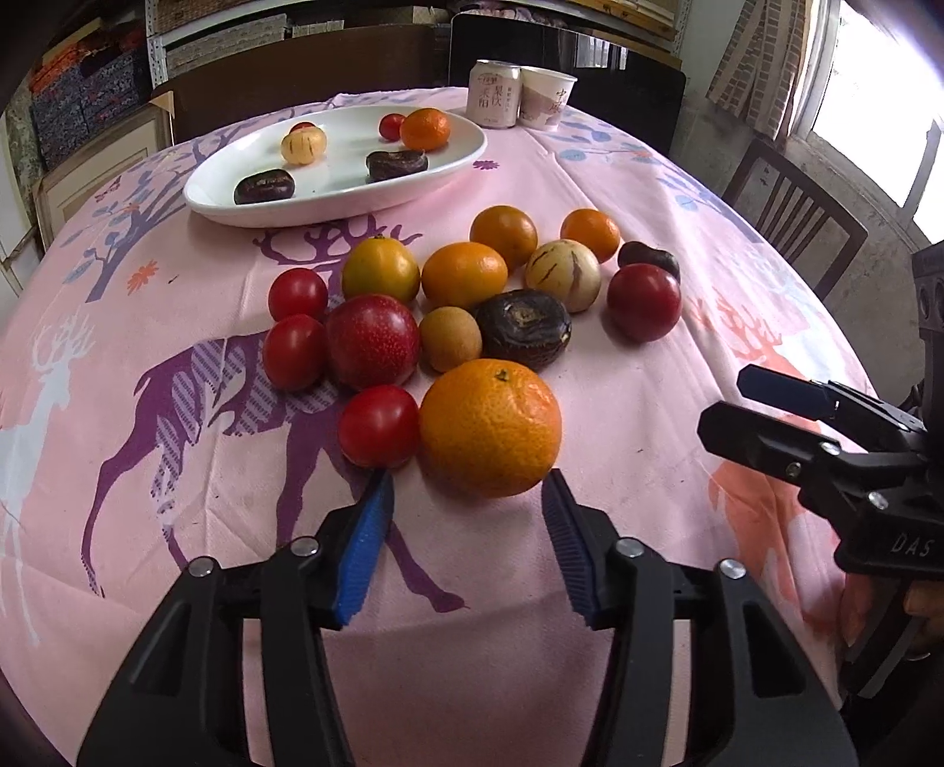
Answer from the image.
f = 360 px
**Question:** With the gripper camera view in mind, would the orange located at [489, 419] be wider than 7 centimeters?
**Answer:** No.

**Question:** For the orange located at [489, 419] to reach the white plate located at [346, 198], which depth direction relative to the camera is needed: farther or closer?
**Answer:** farther

**Question:** right or left: where does the paper cup located at [546, 89] have to go to get to the white plate located at [346, 198]?
**Answer:** left

**Question:** left or right: which way does the white plate located at [346, 198] go to reach the orange located at [489, 419]?
**Answer:** right

**Question:** Compared with the orange located at [489, 419], is the drink can located at [493, 102] farther from the camera or closer to it?
**Answer:** farther

**Question:** Going by the photo, to move the white plate located at [346, 198] to where the drink can located at [493, 102] is, would you go right or left?
**Answer:** right

**Question:** The orange located at [489, 419] is fixed. To meet it, should the paper cup located at [546, 89] go farther from the camera or closer to the camera? Reply with one of those two words.
**Answer:** closer

